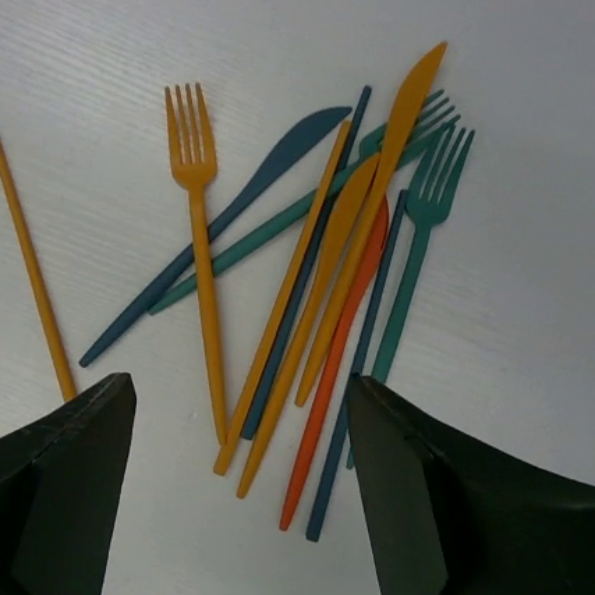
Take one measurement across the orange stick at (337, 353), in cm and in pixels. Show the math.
Real span ≈ 17.3 cm
Edges: (280, 524), (387, 207)
Apparent span = √((387 - 280)² + (524 - 207)²) = 335 px
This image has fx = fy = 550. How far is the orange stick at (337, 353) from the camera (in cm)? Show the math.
Depth = focal length × real span / apparent span = 550 × 17.3 / 335 = 28.4 cm
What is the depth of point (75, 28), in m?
0.270
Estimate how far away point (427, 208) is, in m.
0.272
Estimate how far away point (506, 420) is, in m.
0.283
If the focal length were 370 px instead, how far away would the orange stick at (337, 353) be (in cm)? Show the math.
Depth = focal length × real span / apparent span = 370 × 17.3 / 335 = 19.1 cm
